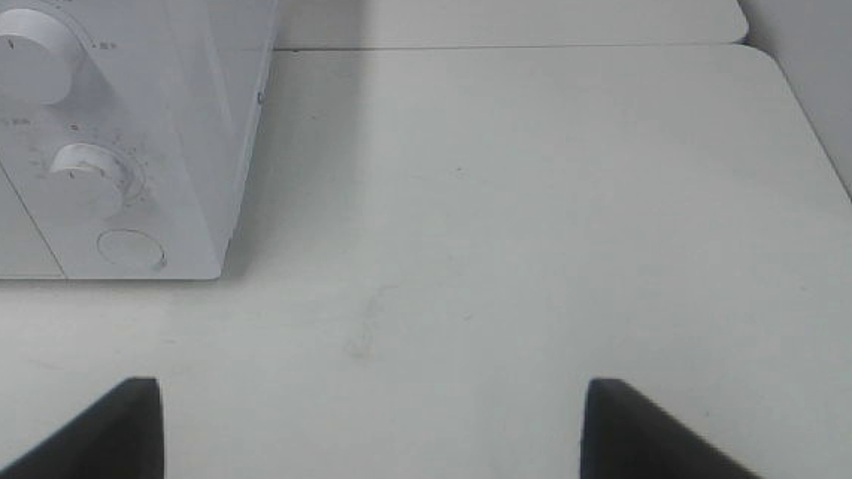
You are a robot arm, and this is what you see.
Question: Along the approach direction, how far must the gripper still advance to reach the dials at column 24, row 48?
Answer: approx. 8.0 in

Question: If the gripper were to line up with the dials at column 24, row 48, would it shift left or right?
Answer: left

